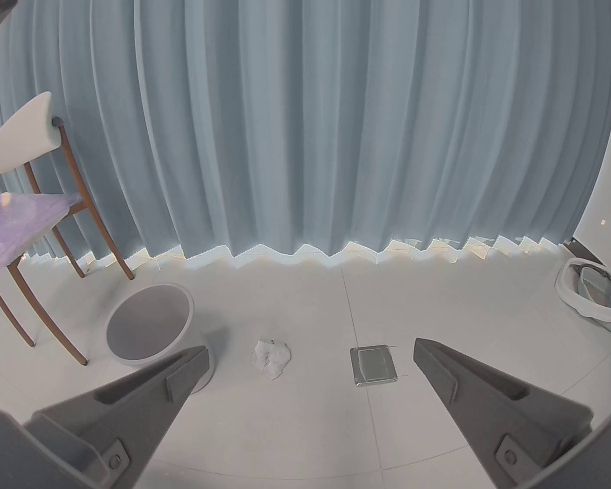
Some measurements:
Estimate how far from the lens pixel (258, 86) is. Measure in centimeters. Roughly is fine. 60 centimeters.
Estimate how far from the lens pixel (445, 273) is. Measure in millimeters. 835 millimeters.
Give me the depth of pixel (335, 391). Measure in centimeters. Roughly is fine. 52 centimeters.
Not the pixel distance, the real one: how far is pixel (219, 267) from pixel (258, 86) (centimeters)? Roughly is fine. 70 centimeters.
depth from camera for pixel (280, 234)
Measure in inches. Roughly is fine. 35 inches.
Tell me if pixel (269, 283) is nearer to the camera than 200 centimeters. Yes.
